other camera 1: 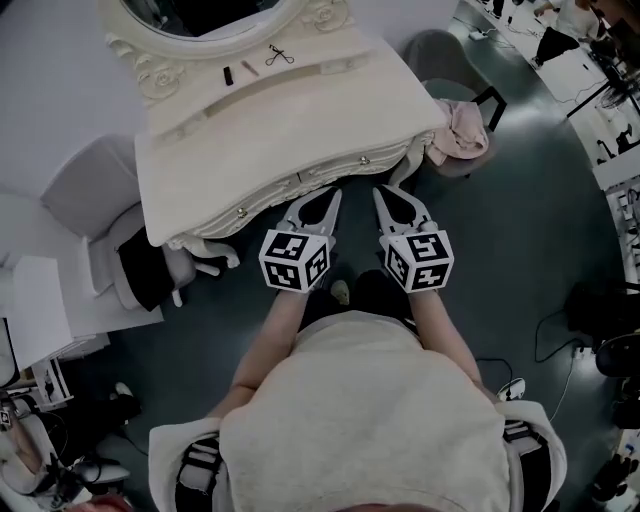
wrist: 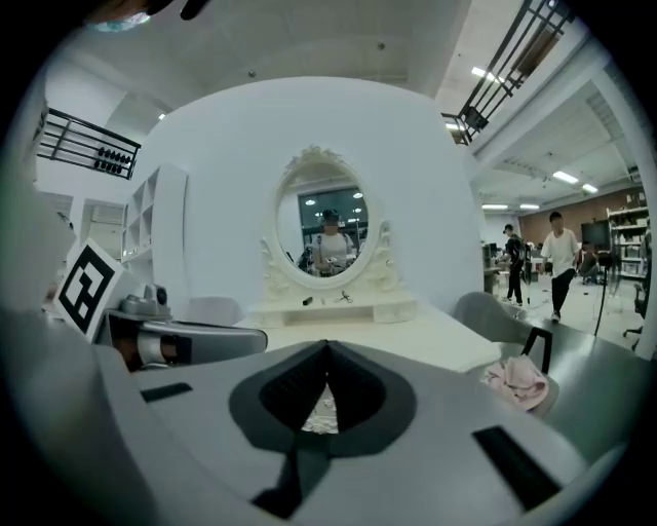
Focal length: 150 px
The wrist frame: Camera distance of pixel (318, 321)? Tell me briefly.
Close to 0.657 metres.
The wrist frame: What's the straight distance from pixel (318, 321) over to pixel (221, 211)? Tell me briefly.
Straight line: 0.864 metres.
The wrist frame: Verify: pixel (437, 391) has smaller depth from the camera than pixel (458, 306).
yep
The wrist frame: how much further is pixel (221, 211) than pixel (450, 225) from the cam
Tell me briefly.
0.180 metres.
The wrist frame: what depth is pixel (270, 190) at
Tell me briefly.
About 0.751 metres.
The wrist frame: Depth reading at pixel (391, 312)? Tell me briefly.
0.544 metres from the camera.
